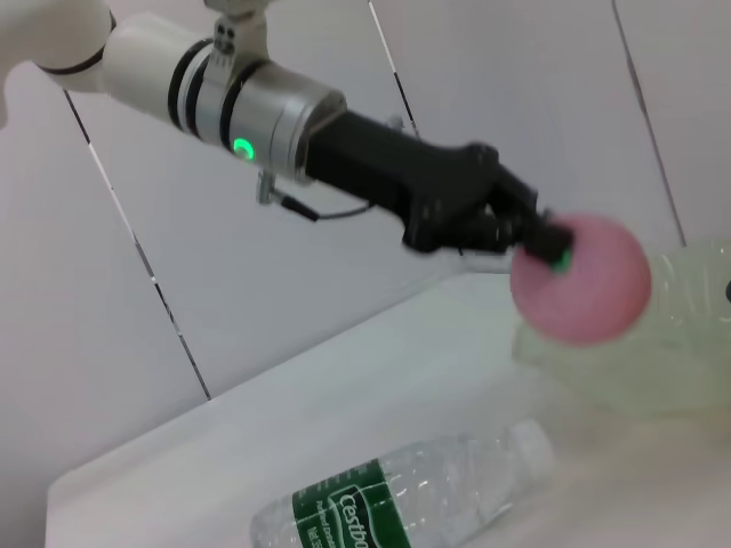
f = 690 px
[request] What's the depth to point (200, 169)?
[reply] 85.7 centimeters
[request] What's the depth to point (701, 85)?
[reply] 53.6 centimeters
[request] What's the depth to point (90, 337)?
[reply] 84.4 centimeters
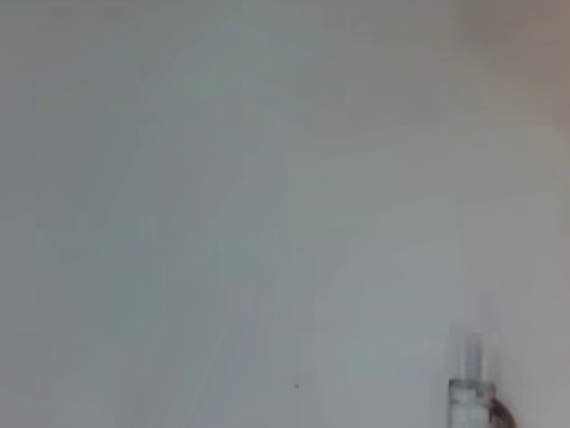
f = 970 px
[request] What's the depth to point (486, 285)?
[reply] 24.0 centimeters
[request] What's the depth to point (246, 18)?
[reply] 26.3 centimeters
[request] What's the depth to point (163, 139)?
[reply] 25.8 centimeters
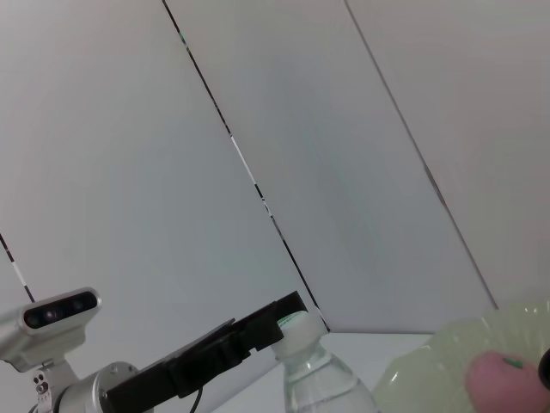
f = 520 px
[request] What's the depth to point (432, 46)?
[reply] 49.9 centimeters
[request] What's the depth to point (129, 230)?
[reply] 82.2 centimeters
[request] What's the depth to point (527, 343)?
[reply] 48.4 centimeters
